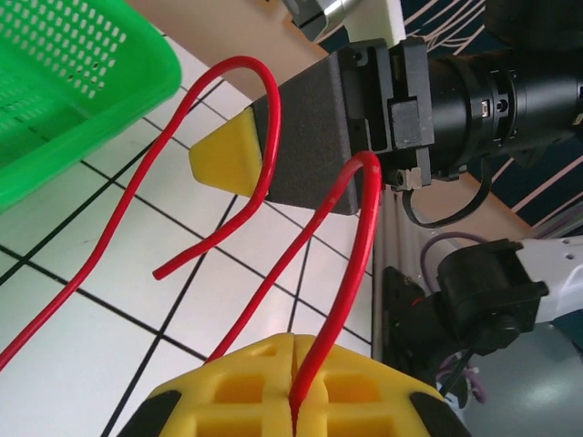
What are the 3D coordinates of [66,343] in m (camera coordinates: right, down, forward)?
(-0.136, 0.075, 0.218)

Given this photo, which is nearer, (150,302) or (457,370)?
(150,302)

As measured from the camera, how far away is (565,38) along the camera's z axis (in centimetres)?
15.4

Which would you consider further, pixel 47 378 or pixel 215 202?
pixel 215 202

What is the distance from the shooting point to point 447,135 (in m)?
0.170

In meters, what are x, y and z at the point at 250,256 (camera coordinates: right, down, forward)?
(-0.038, 0.035, 0.354)

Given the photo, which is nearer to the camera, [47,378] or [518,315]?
[47,378]

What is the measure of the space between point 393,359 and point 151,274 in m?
0.257

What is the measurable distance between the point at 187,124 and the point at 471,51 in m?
0.405

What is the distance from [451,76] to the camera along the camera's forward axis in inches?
6.70

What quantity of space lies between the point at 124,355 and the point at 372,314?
0.271m

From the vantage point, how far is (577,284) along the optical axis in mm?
295

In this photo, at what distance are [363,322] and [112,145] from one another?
0.312 meters

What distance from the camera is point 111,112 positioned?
0.717ft

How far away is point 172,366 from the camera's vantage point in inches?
9.73

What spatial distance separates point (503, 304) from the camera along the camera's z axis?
0.301m

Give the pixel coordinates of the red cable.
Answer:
(373, 196)

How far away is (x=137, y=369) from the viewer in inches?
9.16
